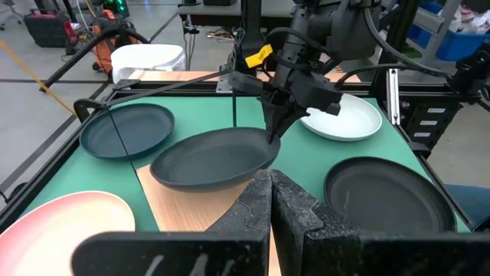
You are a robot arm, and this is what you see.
Q1. I want a half-size crop that includes the part of the pink plate at (40, 241). Which half do I discard, right or left?
A1. right

Q2. Which border of the image, right or left, is nearer to the pink plate at (40, 241)?
A2. left

